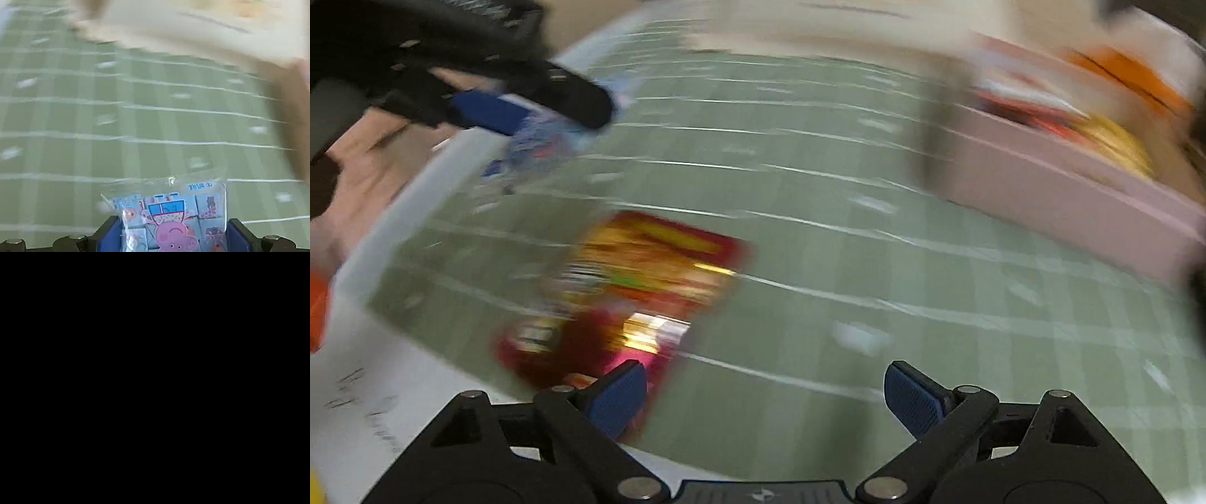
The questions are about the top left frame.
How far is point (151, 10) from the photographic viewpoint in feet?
1.38

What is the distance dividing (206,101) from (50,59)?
21.4 centimetres

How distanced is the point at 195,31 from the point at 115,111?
20.4 centimetres

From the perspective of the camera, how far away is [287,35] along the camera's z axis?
1.423 ft

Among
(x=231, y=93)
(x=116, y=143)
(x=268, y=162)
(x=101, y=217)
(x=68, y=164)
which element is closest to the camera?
(x=101, y=217)

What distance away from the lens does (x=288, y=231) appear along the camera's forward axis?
0.876 ft

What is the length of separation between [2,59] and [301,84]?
0.41m

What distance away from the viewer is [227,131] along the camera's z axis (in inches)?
13.54

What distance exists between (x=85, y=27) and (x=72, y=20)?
0.04m

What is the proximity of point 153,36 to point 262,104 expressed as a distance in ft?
0.64

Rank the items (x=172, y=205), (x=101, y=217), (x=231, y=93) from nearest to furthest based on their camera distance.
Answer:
(x=172, y=205) → (x=101, y=217) → (x=231, y=93)

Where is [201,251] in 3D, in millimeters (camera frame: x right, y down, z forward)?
(23, 63, 134)

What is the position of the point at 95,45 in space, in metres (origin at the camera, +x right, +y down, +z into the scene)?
(-0.086, -0.117, 0.398)

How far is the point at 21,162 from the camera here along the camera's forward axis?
0.25 m

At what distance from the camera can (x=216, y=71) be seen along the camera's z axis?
42.7cm

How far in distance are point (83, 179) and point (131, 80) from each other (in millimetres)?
156

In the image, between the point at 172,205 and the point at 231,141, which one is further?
the point at 231,141

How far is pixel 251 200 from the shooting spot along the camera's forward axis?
0.929 feet

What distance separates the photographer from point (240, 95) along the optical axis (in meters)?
0.40

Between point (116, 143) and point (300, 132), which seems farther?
point (300, 132)

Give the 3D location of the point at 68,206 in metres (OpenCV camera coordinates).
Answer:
(-0.075, 0.068, 0.233)

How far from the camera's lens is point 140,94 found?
35.1 cm

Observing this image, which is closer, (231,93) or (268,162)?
(268,162)
